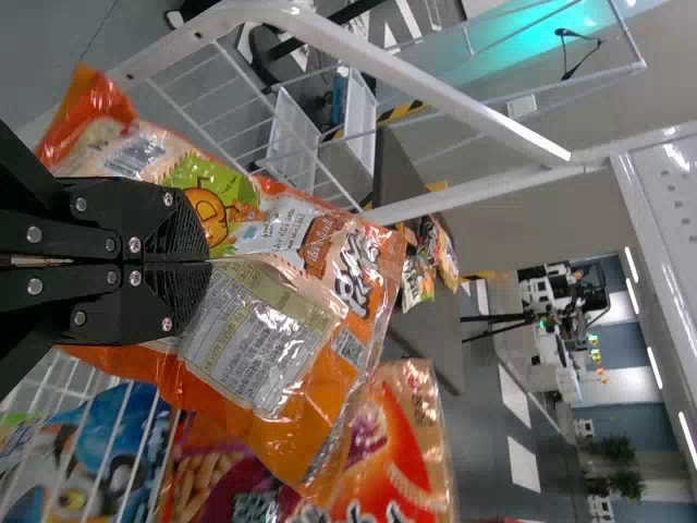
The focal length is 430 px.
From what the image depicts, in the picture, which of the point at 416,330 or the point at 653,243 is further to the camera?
the point at 416,330

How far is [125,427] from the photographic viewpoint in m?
0.39

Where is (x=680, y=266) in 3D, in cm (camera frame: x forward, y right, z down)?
(30.0, 23.1, 0.5)

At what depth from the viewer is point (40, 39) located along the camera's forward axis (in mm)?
1287

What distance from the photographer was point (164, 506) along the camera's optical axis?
30.3 centimetres

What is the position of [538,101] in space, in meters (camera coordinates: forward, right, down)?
(1.769, 0.768, -0.654)

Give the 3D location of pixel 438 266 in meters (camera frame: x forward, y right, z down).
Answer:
(1.521, 0.300, 0.026)

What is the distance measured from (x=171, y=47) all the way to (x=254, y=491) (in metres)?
0.32

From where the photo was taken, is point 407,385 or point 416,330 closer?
point 407,385

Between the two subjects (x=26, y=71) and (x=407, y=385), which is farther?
(x=26, y=71)

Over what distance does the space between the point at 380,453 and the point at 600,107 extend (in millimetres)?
1788

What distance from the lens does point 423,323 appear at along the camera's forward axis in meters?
1.35

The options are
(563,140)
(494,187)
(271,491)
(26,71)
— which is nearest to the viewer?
(271,491)

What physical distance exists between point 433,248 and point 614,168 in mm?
1121

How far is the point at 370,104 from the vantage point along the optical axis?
2199 millimetres

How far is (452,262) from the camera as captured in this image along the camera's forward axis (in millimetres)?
1684

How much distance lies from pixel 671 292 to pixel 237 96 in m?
2.08

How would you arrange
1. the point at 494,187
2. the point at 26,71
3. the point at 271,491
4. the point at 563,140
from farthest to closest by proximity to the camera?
the point at 563,140, the point at 26,71, the point at 494,187, the point at 271,491

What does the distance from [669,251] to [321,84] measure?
284.0cm

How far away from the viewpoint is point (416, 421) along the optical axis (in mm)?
329

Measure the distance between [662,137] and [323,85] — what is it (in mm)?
2775

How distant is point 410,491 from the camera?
0.974 ft

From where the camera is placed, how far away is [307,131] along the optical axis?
2.39 m
